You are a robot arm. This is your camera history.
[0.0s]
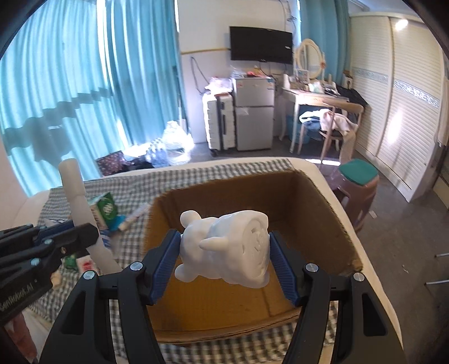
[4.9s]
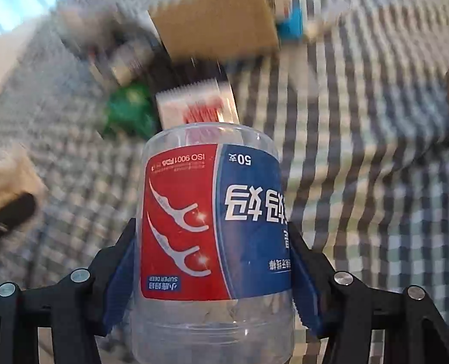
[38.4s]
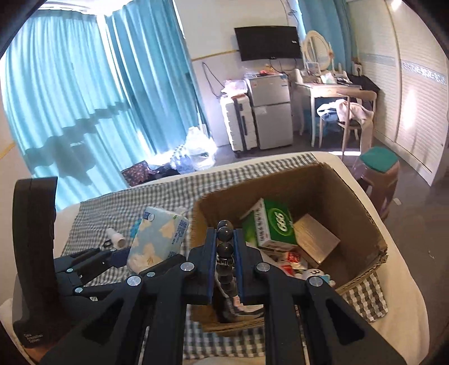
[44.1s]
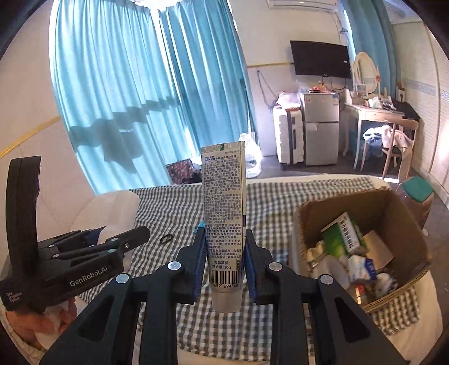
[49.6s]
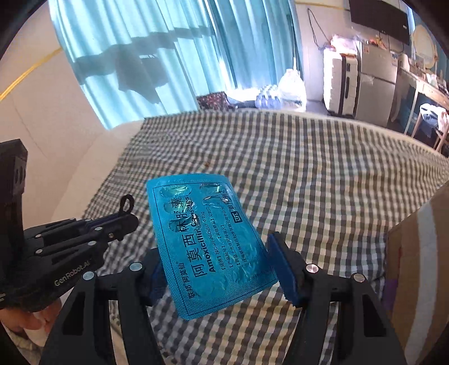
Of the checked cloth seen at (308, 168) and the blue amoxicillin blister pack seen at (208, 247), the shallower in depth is the blue amoxicillin blister pack.
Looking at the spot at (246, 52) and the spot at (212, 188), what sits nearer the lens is the spot at (212, 188).
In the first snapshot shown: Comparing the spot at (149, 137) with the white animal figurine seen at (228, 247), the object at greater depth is the spot at (149, 137).
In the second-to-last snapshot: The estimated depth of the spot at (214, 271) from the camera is 4.1 in.
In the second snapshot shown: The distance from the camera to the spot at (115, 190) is 8.7 in.
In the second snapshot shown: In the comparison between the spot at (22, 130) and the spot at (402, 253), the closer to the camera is the spot at (402, 253).
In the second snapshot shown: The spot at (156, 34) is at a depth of 10.1 in.
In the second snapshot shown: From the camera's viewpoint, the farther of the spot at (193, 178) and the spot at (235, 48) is the spot at (235, 48).
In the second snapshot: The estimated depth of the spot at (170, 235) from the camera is 3.5 in.
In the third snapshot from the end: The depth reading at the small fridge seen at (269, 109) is 61.3 in.
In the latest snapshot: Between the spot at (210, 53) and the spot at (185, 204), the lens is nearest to the spot at (185, 204).
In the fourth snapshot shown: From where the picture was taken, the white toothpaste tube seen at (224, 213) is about 4.1 in away.
